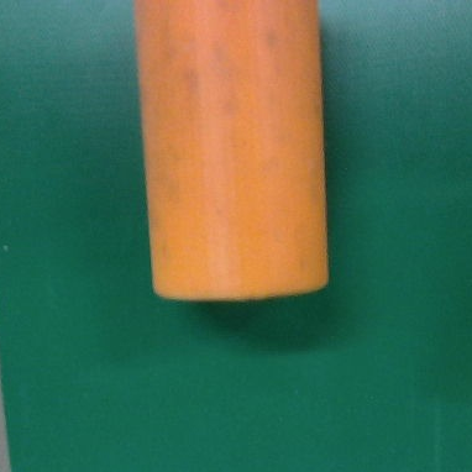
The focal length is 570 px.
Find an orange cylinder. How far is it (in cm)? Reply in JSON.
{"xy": [229, 68], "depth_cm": 11.9}
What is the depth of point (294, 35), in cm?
12.2
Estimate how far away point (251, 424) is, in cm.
17.2
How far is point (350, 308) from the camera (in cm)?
16.5
